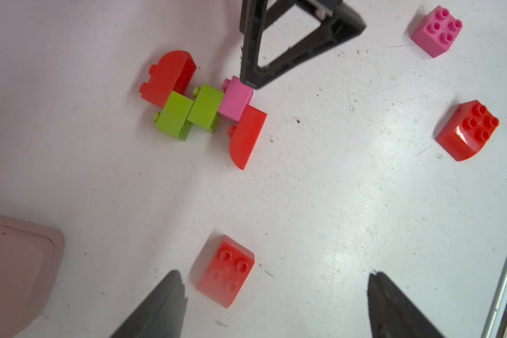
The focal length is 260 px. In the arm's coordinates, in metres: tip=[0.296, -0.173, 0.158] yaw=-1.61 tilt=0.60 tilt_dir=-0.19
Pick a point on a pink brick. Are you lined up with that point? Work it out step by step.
Pink brick: pixel (435, 35)
Spot straight below the gripper: (256, 219)
Error right in the picture ≈ 0.172 m
Error up in the picture ≈ 0.163 m
Picture right, in the arm's axes = (cos(yaw), sin(yaw)) = (cos(-1.61), sin(-1.61)) = (-0.039, -0.999)
Picture up, in the arm's axes = (-sin(yaw), cos(yaw)) = (0.999, -0.039)
Move = error right * picture right + error up * picture up = 0.172 * (-0.039, -0.999) + 0.163 * (0.999, -0.039) = (0.156, -0.178) m
Goal = tip + move = (0.296, -0.173) + (0.156, -0.178) = (0.452, -0.351) m
Length of the move = sqrt(0.156^2 + (-0.178)^2) = 0.237 m
Lined up (within 0.02 m)? 0.237 >= 0.02, so no
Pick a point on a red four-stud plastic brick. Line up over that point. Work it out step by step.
Red four-stud plastic brick: pixel (464, 135)
Spot straight below the gripper: (256, 219)
Error right in the picture ≈ 0.196 m
Error up in the picture ≈ 0.072 m
Picture right, in the arm's axes = (cos(yaw), sin(yaw)) = (cos(-1.61), sin(-1.61)) = (-0.039, -0.999)
Picture up, in the arm's axes = (-sin(yaw), cos(yaw)) = (0.999, -0.039)
Move = error right * picture right + error up * picture up = 0.196 * (-0.039, -0.999) + 0.072 * (0.999, -0.039) = (0.064, -0.199) m
Goal = tip + move = (0.296, -0.173) + (0.064, -0.199) = (0.360, -0.372) m
Length of the move = sqrt(0.064^2 + (-0.199)^2) = 0.209 m
Lined up before moving (within 0.02 m)? 0.209 >= 0.02, so no
